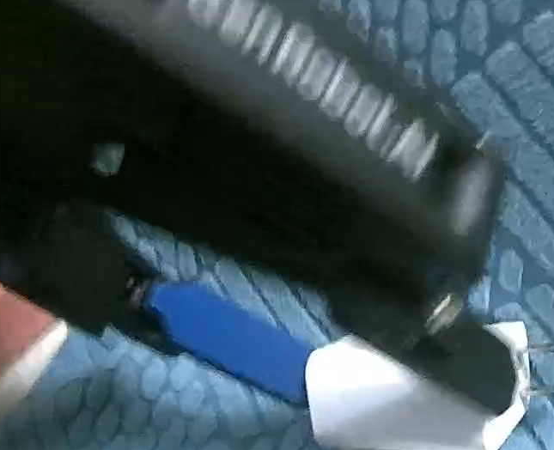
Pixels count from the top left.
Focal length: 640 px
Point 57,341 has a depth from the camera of 27.0 centimeters.
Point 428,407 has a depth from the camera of 13.6 centimeters.
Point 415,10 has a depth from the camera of 16.5 centimeters.
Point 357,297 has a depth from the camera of 10.4 centimeters.
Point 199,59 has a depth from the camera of 7.1 centimeters.
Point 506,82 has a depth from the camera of 15.9 centimeters.
